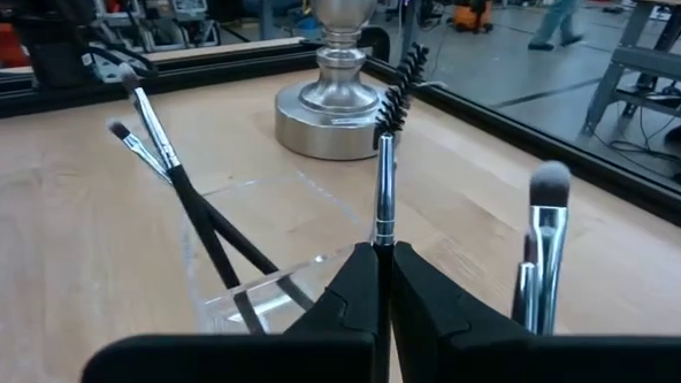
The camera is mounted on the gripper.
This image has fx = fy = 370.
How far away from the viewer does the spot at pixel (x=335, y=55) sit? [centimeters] 34 cm
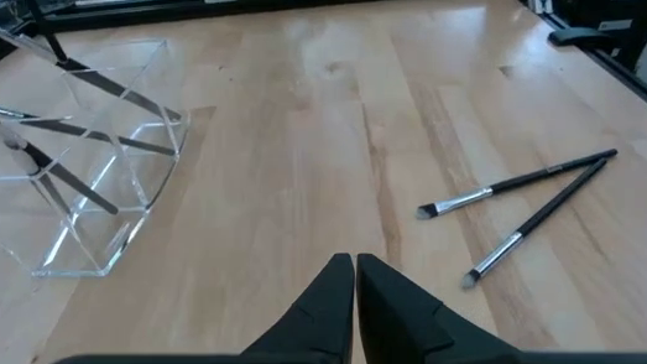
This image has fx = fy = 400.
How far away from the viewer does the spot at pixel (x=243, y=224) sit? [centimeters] 27 cm
